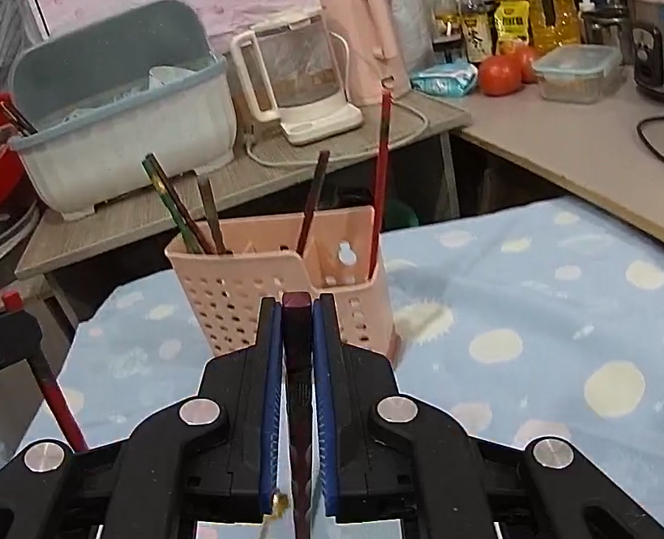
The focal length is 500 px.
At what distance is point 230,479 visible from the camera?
0.07 m

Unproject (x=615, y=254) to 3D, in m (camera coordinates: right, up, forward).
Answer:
(0.319, 0.005, 0.502)

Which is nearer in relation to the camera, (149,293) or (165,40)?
(149,293)

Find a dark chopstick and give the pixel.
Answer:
(301, 456)

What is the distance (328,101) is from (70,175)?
47.8 cm

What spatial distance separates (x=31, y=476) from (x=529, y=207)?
66.6 centimetres

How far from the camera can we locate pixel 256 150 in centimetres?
88.5

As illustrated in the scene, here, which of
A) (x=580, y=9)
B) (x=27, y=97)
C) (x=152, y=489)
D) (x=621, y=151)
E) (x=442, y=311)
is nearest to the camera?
(x=152, y=489)

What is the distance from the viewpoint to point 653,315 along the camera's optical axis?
0.41 metres

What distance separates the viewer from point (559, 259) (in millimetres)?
527

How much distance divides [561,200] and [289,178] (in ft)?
1.32

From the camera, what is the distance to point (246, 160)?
85.2 centimetres

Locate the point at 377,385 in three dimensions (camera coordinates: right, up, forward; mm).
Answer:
(9, -22, 92)

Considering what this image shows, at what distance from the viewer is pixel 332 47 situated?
89.7 centimetres

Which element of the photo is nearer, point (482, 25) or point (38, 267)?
point (38, 267)

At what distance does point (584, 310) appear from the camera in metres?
0.44

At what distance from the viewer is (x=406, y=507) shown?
69mm

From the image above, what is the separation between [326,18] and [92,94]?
0.51 m
